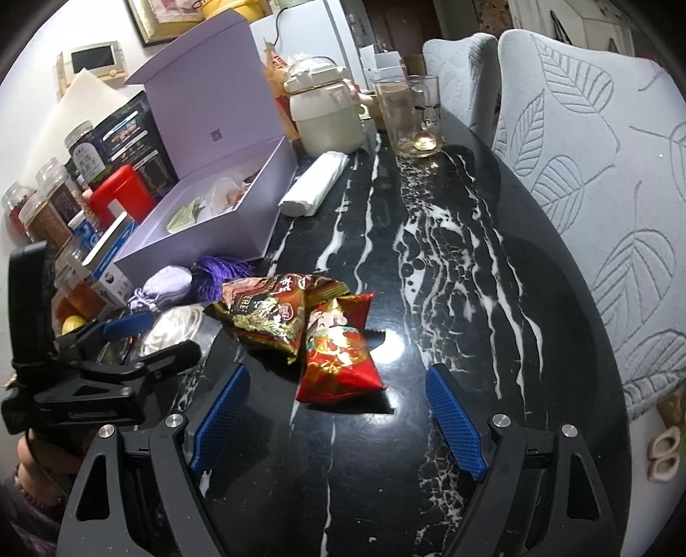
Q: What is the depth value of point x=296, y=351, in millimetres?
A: 127
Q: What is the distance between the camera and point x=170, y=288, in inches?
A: 8.6
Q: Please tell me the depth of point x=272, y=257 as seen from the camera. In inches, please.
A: 9.6
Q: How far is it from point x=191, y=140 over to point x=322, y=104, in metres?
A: 0.232
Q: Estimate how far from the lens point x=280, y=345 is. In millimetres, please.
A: 129
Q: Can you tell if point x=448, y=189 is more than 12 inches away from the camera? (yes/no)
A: no
